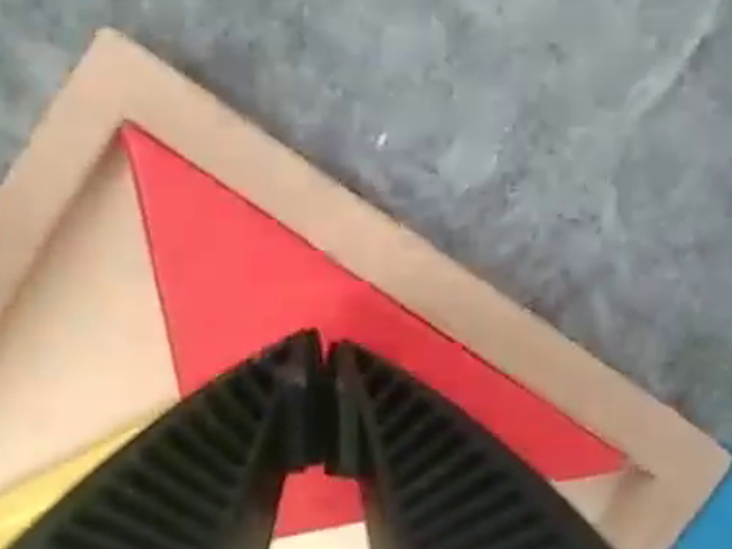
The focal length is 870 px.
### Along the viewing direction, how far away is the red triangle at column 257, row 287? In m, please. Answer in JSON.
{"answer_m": 0.14}

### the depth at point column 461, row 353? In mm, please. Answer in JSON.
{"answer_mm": 144}

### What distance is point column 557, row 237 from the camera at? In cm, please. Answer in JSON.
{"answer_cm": 15}

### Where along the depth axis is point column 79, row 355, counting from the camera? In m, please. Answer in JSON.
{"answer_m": 0.14}

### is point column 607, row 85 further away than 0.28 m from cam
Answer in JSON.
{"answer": false}

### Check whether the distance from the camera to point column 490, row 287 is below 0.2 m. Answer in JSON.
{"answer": true}

